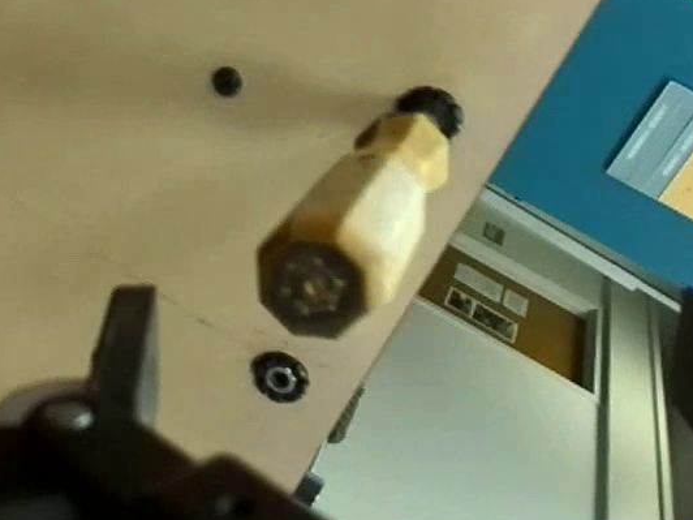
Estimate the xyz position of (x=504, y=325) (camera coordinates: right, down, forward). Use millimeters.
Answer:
(778, 322, 4949)

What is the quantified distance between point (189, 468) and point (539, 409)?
468.4 cm

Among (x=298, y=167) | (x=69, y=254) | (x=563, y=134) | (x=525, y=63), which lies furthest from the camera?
(x=563, y=134)

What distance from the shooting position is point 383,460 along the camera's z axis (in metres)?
3.939

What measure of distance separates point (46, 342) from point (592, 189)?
66.21 inches

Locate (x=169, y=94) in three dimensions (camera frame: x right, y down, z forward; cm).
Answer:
(-8.0, -7.4, 42.1)

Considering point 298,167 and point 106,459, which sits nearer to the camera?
point 106,459

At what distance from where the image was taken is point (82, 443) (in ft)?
0.355

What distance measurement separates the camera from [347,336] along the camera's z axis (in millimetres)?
442

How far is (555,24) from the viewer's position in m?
0.372

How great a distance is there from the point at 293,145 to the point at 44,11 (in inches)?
5.18

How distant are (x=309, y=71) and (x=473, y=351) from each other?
4455mm

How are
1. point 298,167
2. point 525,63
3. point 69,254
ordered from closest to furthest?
point 525,63
point 298,167
point 69,254

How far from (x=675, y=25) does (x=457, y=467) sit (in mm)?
2596

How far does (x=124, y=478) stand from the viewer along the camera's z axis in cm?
9.9

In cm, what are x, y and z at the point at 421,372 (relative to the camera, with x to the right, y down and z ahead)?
(33.0, 51.0, 448.4)

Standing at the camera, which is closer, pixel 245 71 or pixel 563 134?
pixel 245 71

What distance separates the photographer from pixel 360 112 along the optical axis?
40.3 cm

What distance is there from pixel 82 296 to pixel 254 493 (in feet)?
1.315

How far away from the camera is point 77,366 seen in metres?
0.494

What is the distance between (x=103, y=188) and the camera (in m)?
0.448

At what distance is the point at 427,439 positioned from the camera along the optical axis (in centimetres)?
415.2

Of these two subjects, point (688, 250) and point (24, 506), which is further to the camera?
point (688, 250)
